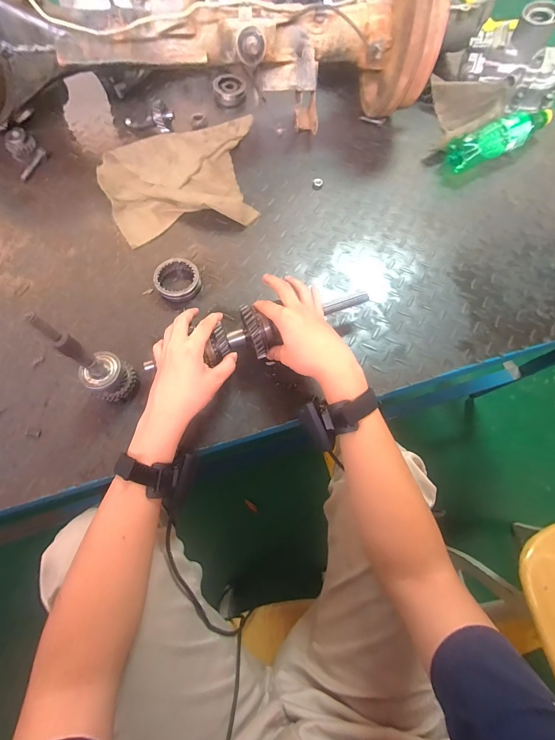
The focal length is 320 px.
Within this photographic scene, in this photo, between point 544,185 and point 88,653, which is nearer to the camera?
point 88,653

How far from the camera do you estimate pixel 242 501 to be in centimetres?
93.0

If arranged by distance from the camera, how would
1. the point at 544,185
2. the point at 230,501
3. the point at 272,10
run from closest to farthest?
the point at 272,10 → the point at 544,185 → the point at 230,501

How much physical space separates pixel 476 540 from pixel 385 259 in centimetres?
125.5

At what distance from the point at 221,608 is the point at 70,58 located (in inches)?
45.40

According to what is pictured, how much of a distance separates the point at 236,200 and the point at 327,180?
0.20 meters

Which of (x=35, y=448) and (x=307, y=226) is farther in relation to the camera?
(x=307, y=226)

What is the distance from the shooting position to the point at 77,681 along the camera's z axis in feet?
0.90

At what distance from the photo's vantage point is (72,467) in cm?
41.6

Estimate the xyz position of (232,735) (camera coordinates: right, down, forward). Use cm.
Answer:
(-5.5, 44.8, 39.1)

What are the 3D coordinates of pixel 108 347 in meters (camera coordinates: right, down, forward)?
(-0.256, -0.035, 0.484)

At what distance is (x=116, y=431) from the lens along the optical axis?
0.44 metres

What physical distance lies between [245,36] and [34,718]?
0.82 meters

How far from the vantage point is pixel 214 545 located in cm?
90.0

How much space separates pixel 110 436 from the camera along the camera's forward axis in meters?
0.43

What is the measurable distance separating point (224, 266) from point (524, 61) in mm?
733

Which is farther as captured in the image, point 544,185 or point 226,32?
point 544,185

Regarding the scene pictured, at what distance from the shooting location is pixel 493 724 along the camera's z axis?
0.734 feet

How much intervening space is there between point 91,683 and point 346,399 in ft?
1.15

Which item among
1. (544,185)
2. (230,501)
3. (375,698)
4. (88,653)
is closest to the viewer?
(88,653)

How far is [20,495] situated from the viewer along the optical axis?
1.319 feet

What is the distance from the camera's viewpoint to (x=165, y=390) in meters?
0.36

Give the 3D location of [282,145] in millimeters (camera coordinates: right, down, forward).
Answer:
(11, -467, 665)
